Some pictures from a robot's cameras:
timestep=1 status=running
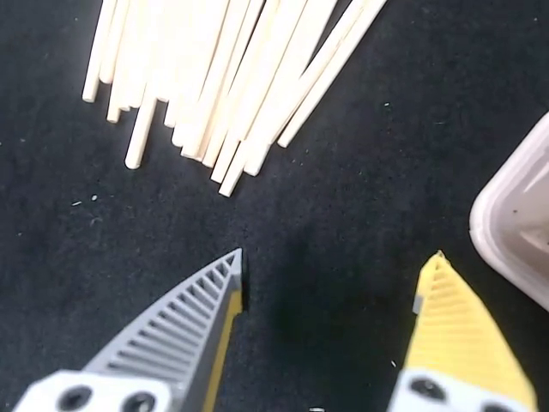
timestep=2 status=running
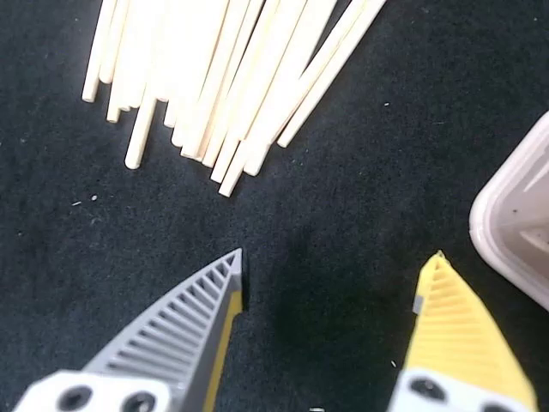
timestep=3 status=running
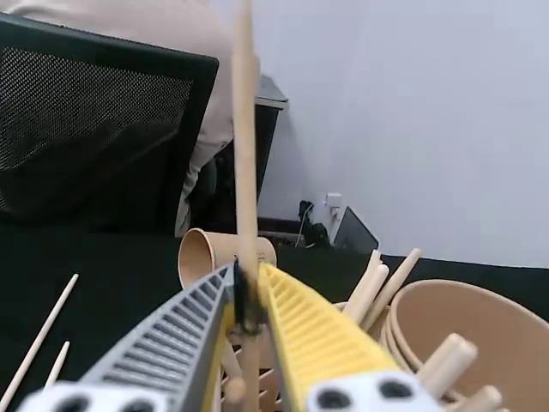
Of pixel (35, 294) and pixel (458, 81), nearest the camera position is pixel (35, 294).
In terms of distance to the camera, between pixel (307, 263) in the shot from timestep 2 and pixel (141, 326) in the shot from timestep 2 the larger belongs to pixel (307, 263) in the shot from timestep 2.
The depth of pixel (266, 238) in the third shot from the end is 17.8cm.
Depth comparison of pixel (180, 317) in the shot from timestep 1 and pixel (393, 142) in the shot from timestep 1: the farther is pixel (393, 142) in the shot from timestep 1.
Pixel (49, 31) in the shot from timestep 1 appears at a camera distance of 22.3cm.
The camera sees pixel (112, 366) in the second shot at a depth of 9.0cm.
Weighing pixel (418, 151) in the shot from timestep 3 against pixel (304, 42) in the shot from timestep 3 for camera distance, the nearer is pixel (418, 151) in the shot from timestep 3.
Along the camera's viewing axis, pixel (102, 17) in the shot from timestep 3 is 54.9cm out.
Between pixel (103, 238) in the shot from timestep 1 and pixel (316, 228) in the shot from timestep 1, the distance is 10.6cm.
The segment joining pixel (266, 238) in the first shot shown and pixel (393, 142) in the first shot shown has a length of 7.2cm.
